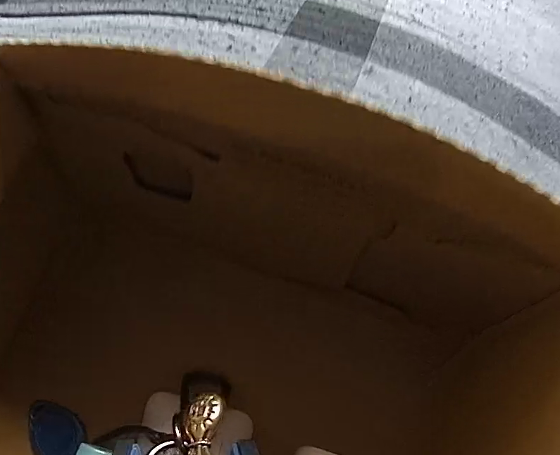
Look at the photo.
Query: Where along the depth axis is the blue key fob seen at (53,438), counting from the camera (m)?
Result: about 0.157 m
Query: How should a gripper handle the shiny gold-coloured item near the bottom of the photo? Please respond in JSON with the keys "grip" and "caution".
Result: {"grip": "Close gently around the gold-coloured item and lift slowly.", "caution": "Avoid snagging the objects close to it."}
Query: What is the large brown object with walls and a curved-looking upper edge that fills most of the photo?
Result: It is an open cardboard box.
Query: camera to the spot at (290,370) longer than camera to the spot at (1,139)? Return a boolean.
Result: true
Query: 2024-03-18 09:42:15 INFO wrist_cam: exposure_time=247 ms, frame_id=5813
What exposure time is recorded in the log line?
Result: 247 ms
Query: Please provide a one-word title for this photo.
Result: Container
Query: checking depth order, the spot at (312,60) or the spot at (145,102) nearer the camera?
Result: the spot at (145,102)
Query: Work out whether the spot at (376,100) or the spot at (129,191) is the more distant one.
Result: the spot at (376,100)
